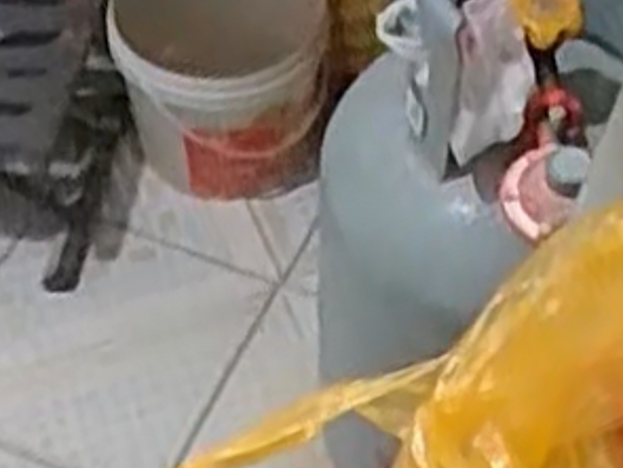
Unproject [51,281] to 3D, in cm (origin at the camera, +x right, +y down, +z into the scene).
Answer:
(-29.4, 5.3, 168.7)

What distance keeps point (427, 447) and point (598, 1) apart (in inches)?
23.44

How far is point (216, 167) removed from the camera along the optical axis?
5.592 feet

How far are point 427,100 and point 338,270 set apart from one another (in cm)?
19.9

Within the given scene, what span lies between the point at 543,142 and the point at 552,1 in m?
0.099

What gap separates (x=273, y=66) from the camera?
1.680 m

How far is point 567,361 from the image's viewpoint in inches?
23.74

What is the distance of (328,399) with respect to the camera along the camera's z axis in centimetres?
65.5

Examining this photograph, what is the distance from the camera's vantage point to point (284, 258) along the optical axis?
65.30 inches

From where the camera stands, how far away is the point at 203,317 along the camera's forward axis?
1666 millimetres

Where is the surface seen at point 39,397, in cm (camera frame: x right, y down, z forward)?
(-28.2, 16.9, 155.5)

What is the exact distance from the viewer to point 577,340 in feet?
1.966

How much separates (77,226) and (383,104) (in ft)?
2.283

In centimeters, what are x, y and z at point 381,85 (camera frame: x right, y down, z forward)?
(5.4, -11.4, 111.7)

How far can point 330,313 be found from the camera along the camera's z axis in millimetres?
1191

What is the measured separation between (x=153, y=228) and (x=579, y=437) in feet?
3.690

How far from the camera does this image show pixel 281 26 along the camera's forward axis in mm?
1689
